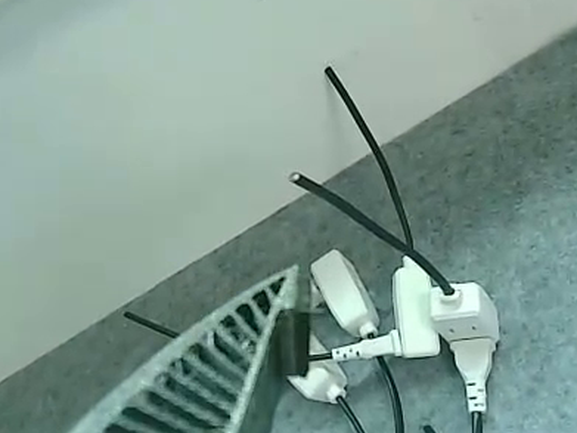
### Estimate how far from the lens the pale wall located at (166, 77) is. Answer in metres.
I'd estimate 0.383 metres.

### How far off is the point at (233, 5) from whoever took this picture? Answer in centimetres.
36.1 centimetres.

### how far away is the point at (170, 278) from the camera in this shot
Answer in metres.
0.517 metres.

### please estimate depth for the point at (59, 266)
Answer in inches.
18.4 inches.

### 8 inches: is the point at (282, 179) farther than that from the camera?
Yes.

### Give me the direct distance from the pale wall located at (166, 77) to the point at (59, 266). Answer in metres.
My estimate is 0.162 metres.

